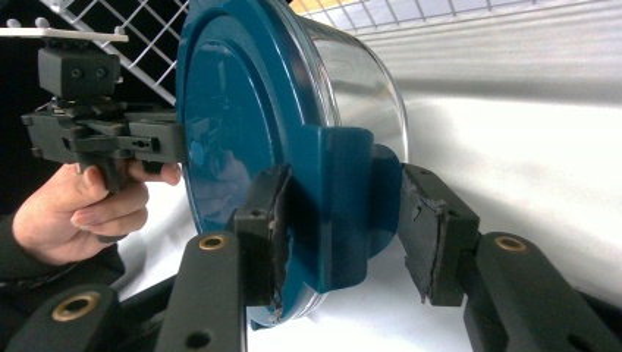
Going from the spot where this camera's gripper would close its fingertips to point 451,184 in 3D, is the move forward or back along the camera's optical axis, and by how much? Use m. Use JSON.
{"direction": "forward", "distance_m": 0.049}

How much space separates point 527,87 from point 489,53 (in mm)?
41

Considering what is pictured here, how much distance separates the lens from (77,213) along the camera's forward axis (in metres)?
0.244

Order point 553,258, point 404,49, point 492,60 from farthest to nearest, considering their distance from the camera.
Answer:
point 404,49 > point 492,60 > point 553,258

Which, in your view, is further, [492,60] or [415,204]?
[492,60]

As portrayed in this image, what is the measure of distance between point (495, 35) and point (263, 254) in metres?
0.211

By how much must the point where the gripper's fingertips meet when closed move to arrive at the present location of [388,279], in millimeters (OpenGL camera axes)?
(32, -48, -56)

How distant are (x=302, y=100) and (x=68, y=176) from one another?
0.794 ft

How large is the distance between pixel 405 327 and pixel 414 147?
98 mm

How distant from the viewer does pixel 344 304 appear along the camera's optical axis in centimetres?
17.5

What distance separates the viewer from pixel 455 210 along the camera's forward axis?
7.2cm

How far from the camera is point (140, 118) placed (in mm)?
238

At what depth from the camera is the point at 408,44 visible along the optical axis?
25.0 cm

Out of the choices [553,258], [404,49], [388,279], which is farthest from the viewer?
[404,49]

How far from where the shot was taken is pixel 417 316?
5.88 inches

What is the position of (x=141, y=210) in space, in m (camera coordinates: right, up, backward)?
(-0.149, -0.031, -0.279)

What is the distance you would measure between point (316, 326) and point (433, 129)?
0.131 meters

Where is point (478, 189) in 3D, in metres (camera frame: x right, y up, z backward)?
(0.080, -0.007, -0.151)

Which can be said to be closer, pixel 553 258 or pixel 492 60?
pixel 553 258

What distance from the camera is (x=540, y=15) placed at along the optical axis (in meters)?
0.188

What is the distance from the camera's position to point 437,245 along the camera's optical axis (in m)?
0.073

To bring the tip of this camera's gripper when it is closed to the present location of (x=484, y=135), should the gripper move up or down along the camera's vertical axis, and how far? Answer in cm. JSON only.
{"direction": "up", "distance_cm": 2.7}

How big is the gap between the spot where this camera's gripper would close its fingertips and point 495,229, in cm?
7.7

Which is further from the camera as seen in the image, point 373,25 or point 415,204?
point 373,25

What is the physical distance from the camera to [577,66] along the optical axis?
0.156 metres

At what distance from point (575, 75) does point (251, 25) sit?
0.158 metres

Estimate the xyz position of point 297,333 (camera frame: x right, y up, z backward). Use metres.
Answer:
(-0.008, -0.090, -0.182)
